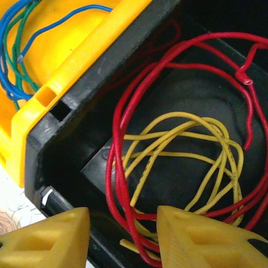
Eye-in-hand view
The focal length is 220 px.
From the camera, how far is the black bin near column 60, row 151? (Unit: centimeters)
9.8 cm.

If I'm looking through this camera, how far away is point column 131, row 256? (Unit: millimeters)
112 mm.

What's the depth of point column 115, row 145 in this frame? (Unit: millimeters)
95 mm.

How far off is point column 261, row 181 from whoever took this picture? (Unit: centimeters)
13.8 cm.

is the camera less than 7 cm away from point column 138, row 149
Nope.

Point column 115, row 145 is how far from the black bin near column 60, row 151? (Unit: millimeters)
26 mm.

